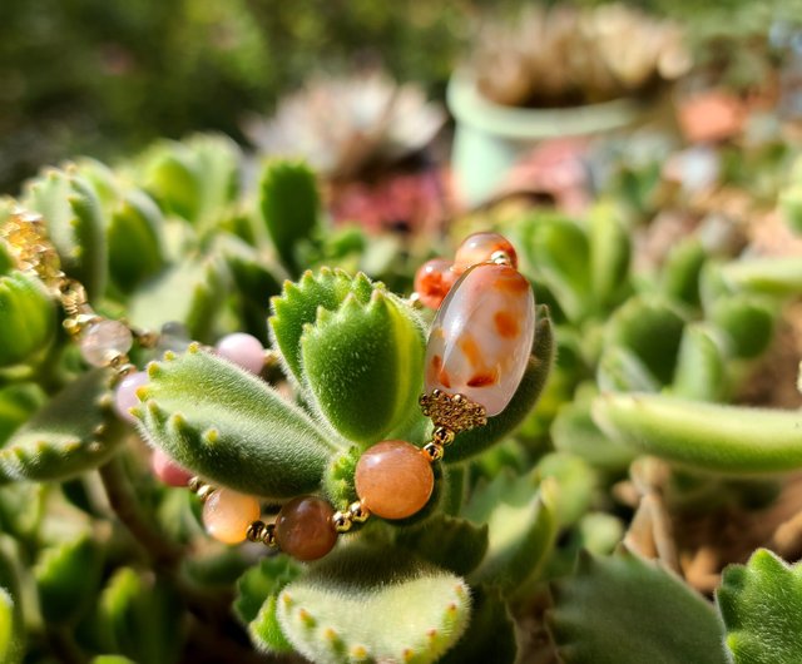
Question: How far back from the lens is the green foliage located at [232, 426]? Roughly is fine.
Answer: The camera's distance to the green foliage located at [232, 426] comes out to 14 cm.

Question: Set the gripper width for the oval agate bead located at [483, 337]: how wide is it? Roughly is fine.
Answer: Edge to edge, the oval agate bead located at [483, 337] spans 1 cm.

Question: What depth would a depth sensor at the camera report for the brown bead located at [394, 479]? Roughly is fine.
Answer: From the look of it, the brown bead located at [394, 479] is 14 cm from the camera.

